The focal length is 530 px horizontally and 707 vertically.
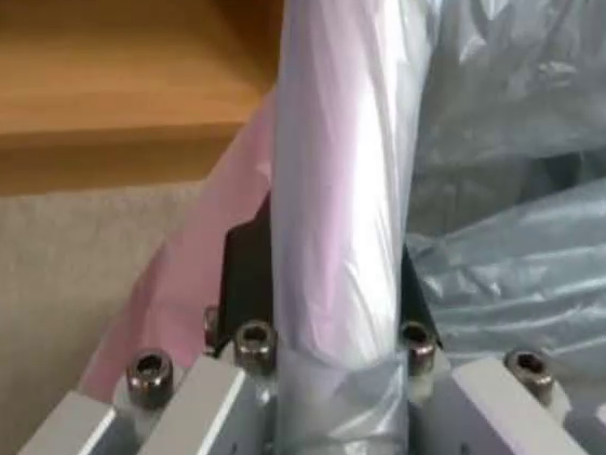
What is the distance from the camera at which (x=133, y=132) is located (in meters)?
0.399

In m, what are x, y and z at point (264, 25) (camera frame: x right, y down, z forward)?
(-0.037, -0.141, 0.488)

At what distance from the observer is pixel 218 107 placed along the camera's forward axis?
436 mm

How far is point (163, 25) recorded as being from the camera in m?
0.465

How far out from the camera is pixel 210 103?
43.4cm

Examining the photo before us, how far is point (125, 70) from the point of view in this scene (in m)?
0.424

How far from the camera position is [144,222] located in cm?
44.1

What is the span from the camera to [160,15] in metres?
0.471

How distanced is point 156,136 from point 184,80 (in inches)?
1.97

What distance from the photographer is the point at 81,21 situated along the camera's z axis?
0.438 metres

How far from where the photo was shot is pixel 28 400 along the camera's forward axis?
0.350m

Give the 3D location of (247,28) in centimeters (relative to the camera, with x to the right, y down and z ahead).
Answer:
(-5.3, -14.1, 49.5)

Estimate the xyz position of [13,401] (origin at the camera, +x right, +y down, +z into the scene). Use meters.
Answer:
(-0.197, 0.089, 0.346)
